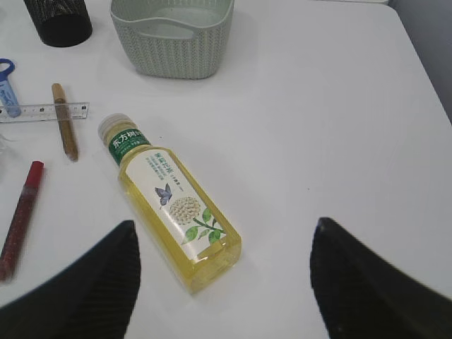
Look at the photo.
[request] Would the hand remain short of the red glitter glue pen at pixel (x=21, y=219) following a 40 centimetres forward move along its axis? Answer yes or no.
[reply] no
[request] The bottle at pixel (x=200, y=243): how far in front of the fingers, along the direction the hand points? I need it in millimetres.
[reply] 134 millimetres
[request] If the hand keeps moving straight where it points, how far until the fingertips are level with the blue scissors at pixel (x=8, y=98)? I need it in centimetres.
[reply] 35.2 centimetres
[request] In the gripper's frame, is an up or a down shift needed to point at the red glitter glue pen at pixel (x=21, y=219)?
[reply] down
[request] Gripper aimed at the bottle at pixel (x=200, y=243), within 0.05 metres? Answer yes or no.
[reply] no
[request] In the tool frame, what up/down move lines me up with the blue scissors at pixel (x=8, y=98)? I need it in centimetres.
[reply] down: 4.6 centimetres
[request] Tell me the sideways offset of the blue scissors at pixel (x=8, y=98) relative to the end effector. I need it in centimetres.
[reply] left: 27.2 centimetres
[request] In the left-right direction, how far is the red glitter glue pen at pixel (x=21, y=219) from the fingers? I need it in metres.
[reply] left: 0.199 metres
